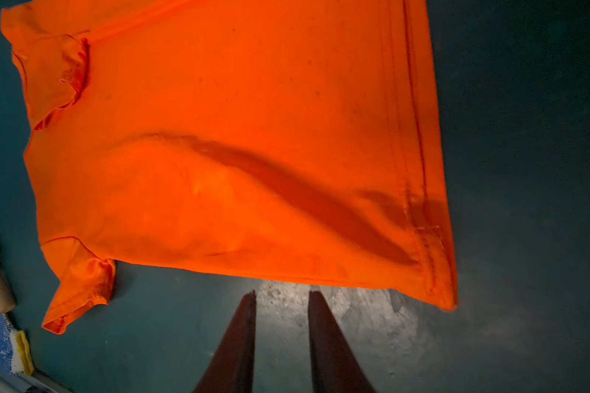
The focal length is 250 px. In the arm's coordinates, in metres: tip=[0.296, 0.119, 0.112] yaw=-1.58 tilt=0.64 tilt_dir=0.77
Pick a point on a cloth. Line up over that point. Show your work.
Cloth: pixel (231, 91)
Where the gripper would land: (328, 248)
Gap right in the image ≈ -0.091 m
Gap up in the image ≈ 0.109 m
Image right, in the arm's axes = (cos(yaw), sin(yaw)) = (cos(-1.58), sin(-1.58)) = (-0.009, -1.000)
Image up, in the arm's axes = (-sin(yaw), cos(yaw)) = (1.000, -0.009)
Move = gap right * image right + gap up * image up = -0.091 * (-0.009, -1.000) + 0.109 * (1.000, -0.009) = (0.110, 0.090) m
Goal = tip + move = (0.296, 0.119) + (0.110, 0.090) = (0.406, 0.209) m
Length of the move = sqrt(0.110^2 + 0.090^2) = 0.142 m
Lined up before moving (within 0.02 m)? 0.142 >= 0.02, so no
